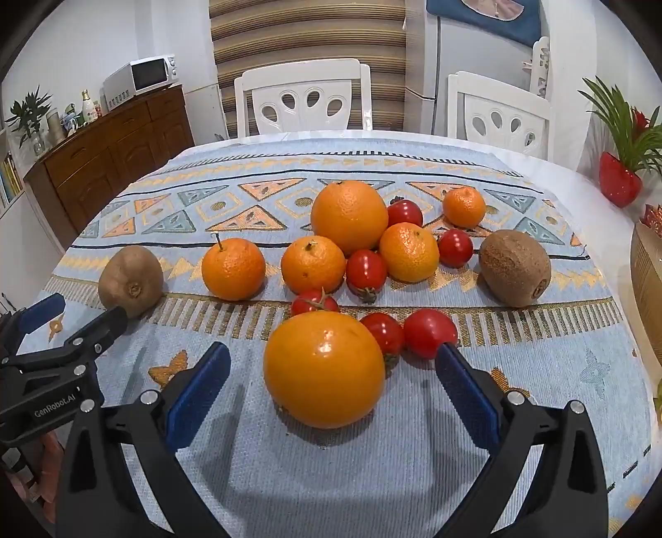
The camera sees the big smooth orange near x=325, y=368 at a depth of 8.9 centimeters.
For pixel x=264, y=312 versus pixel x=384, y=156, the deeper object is pixel x=384, y=156.
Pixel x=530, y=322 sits 14.5 centimeters from the camera.
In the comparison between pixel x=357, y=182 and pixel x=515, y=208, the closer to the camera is pixel x=357, y=182.
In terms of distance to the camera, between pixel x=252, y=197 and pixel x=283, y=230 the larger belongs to pixel x=252, y=197.
